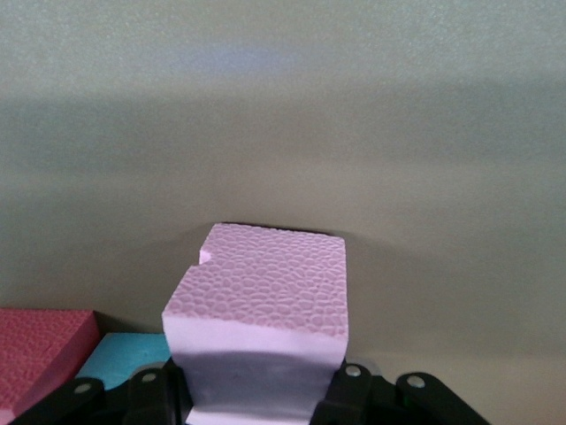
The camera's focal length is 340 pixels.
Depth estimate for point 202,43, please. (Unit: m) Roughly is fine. 0.13
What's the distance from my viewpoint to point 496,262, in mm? 167
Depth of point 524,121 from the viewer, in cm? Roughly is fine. 14
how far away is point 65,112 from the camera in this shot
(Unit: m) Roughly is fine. 0.15
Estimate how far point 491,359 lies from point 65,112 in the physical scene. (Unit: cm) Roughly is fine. 25
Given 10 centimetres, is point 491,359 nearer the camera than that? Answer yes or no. no
